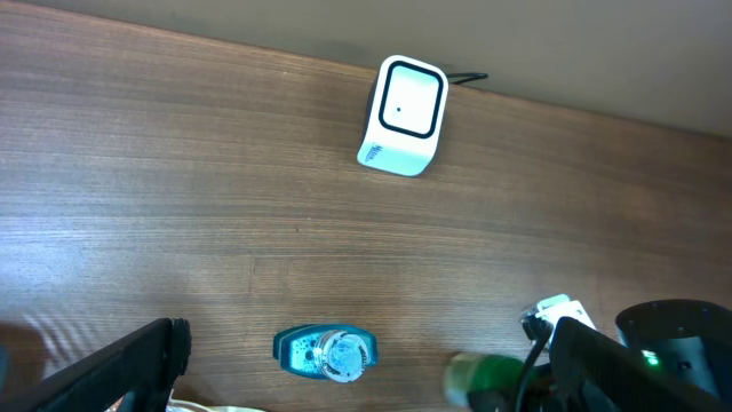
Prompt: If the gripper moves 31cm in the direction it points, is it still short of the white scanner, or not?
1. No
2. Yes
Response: 2. Yes

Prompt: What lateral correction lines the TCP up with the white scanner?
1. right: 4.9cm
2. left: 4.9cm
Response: 1. right: 4.9cm

